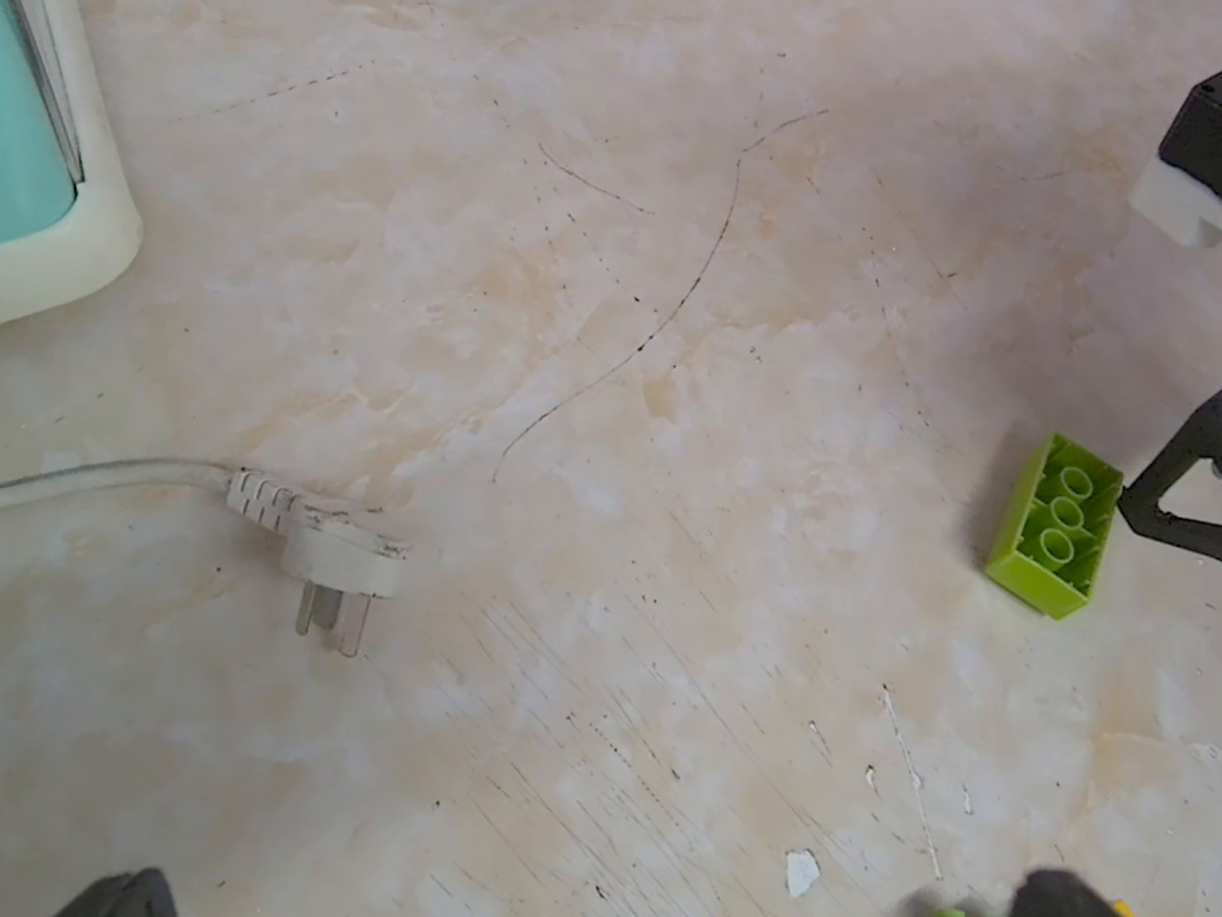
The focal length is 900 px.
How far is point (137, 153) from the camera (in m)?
0.379
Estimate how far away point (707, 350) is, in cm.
38.4
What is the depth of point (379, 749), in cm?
27.8
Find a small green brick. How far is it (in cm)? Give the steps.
Pixel: (1042, 565)
Opposite edges: (1008, 507), (1104, 546)
Size in the image = √((1104 − 1008)² + (546 − 507)²) = 104 px
Physical size ≈ 4.1 cm
Distance = focal length × physical size / size in the image = 900 × 4.1 / 104 = 35.5 cm
